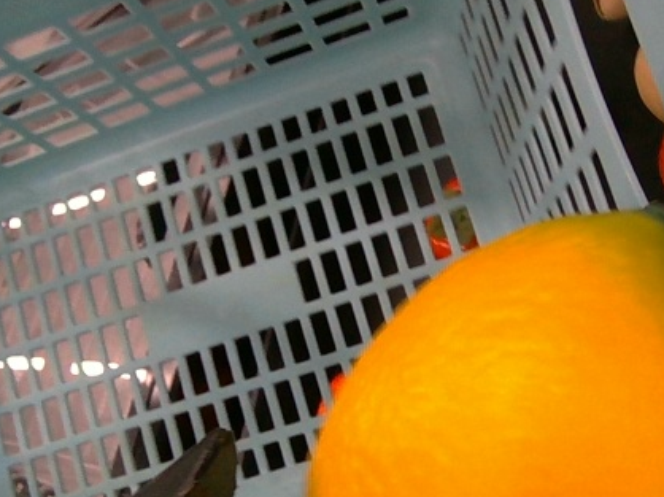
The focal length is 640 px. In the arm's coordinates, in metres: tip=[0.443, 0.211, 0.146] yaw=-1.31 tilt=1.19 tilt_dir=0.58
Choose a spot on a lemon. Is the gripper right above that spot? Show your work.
Lemon: at (526, 446)
Going straight down, the gripper lands at: (472, 454)
Offset right in the picture ≈ 0.019 m
Offset up in the picture ≈ -0.007 m
Picture right, in the arm's axes = (cos(yaw), sin(yaw)) = (cos(-1.31), sin(-1.31)) = (0.258, -0.966)
Picture up, in the arm's axes = (-sin(yaw), cos(yaw)) = (0.966, 0.258)
Move = offset right × picture right + offset up × picture up = 0.019 × (0.258, -0.966) + (-0.007) × (0.966, 0.258) = (-0.002, -0.020) m
New position = tip + move = (0.443, 0.211) + (-0.002, -0.020) = (0.441, 0.191) m
Length of the move = √((-0.002)² + (-0.020)²) = 0.02010 m
Lined up (within 0.02 m)? 0.02010 ≥ 0.02, so no
